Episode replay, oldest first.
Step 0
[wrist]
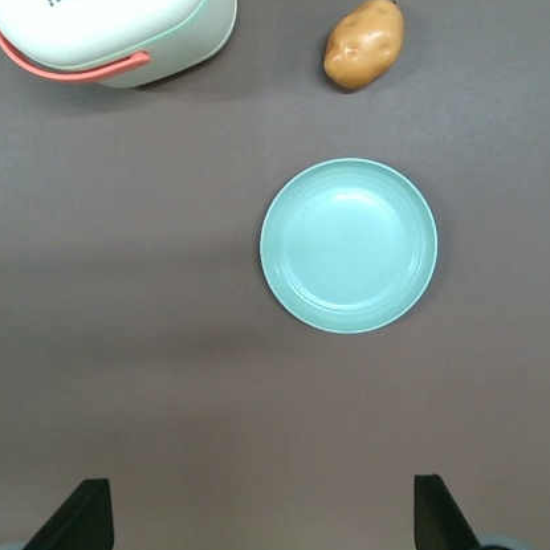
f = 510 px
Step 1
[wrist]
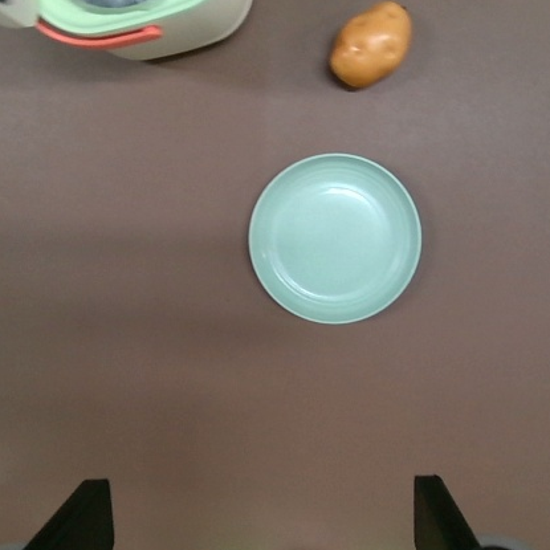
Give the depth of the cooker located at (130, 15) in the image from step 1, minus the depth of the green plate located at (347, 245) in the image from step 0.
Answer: -15cm
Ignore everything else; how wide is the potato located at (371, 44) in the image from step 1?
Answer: 9cm
